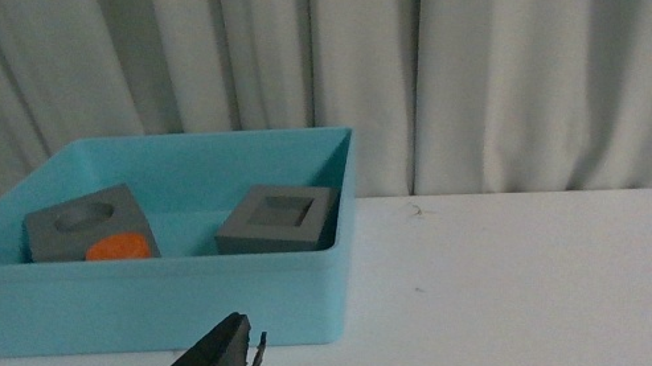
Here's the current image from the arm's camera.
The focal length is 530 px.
**Question:** How big is the gap between the gripper tips and the cylinder? (Unit: centimetres) Just the number.
**Answer:** 41.9

